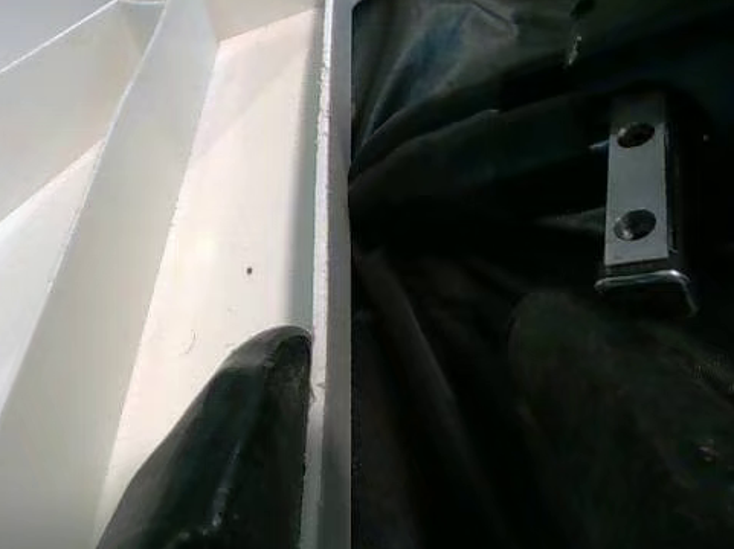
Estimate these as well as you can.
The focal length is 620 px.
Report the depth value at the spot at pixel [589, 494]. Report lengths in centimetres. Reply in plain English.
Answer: Estimated at 7.4 centimetres.
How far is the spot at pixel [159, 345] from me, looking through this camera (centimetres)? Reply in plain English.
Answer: It's about 14.2 centimetres away.
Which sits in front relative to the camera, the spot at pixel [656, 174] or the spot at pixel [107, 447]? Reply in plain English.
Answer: That's the spot at pixel [656, 174].
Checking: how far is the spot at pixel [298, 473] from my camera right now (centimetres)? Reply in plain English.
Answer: The camera is 8.2 centimetres from the spot at pixel [298, 473].
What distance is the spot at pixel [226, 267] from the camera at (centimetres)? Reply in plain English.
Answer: I'd estimate 15.5 centimetres.
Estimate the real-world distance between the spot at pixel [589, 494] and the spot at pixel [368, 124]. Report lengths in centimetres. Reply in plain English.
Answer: Looks like 11.5 centimetres.
